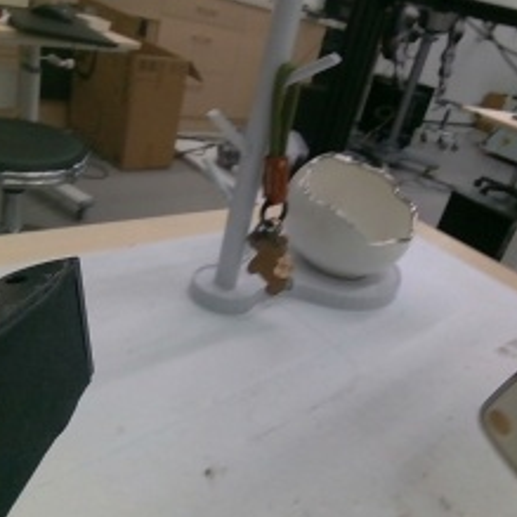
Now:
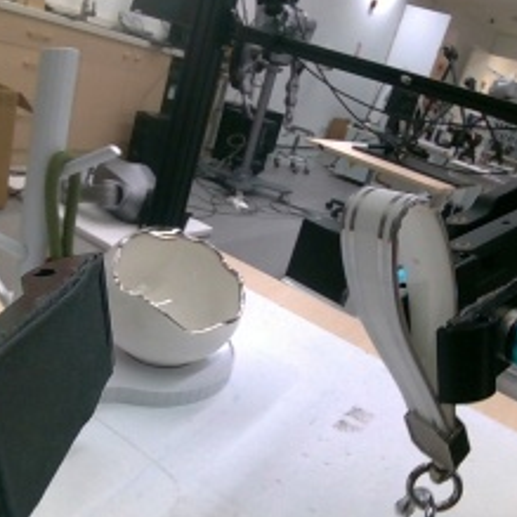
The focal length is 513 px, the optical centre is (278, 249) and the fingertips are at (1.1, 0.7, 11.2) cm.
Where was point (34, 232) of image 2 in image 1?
[258, 133]
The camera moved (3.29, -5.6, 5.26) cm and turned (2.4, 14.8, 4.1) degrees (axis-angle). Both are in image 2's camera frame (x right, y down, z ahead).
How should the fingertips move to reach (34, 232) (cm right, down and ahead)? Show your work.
Same point in image 1: (258, 133)
Lens distortion: small
With the camera's turn undone = (258, 133) rotated by (-2.4, -14.8, -4.1) degrees = (114, 157)
Parallax in x = 114 - 34 = 80 px
Pixels from centre = 114 - 278 = -164 px
Depth = (focal length * move right - pixels from centre * move ahead) / parallax = (513 * 3.29 - (-164) * 5.26) / 80 = (1687.77 - (-862.64)) / 80 = 2550.41 / 80 = 31.9 cm
Right of the camera = (x - centre x) * depth / focal length = (34 - 278) * 31.9 / 513 = -15.2 cm
Down from the camera = (y - centre y) * depth / focal length = (232 - 249) * 31.9 / 513 = -1.1 cm
Offset = (right, down, depth) - fingertips = (-15.2, -1.1, 31.9) - (1.1, 0.7, 11.2) = (-16.3, -1.8, 20.7) cm
Between the fingers? no
